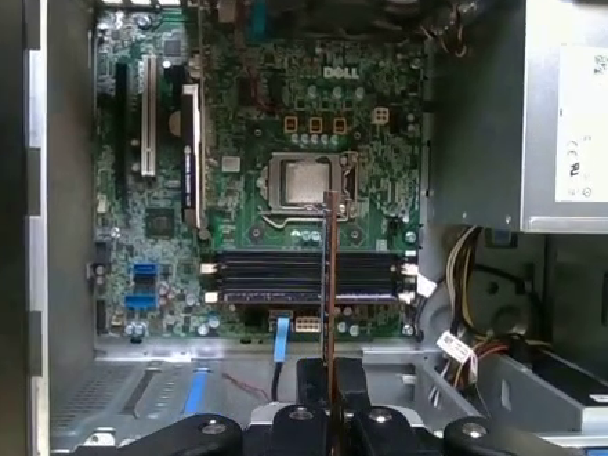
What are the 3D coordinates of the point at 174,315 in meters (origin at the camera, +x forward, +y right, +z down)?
(0.412, -0.098, 0.067)

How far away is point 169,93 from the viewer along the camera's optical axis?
1.306ft

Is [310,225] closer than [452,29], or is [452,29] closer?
[452,29]

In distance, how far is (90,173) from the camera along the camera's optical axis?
0.39 m

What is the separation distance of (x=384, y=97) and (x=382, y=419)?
0.33 metres

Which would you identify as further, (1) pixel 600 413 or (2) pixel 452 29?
(2) pixel 452 29

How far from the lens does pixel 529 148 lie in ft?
0.92

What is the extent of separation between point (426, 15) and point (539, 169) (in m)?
0.11

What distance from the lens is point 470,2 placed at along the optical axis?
343mm

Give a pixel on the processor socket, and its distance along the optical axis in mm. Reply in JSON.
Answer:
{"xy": [301, 181], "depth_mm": 410}

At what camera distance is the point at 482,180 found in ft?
1.08

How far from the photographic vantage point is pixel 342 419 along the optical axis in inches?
5.24

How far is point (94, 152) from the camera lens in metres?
0.40

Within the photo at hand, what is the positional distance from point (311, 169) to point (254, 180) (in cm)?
4.3

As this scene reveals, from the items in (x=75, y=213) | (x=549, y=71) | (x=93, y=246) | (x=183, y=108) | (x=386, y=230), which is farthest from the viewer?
(x=386, y=230)

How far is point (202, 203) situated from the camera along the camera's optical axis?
0.34 m

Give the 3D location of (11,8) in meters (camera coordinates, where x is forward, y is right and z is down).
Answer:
(0.242, -0.133, -0.100)

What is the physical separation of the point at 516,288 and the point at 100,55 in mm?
369

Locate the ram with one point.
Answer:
(329,286)
